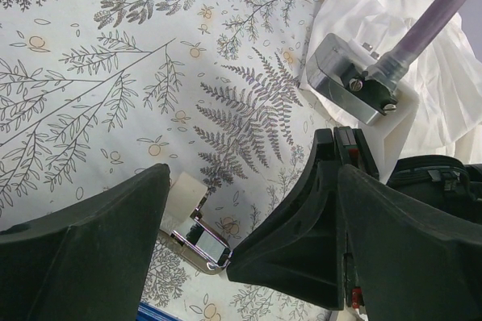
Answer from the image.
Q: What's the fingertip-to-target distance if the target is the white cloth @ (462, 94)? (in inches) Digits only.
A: 14.1
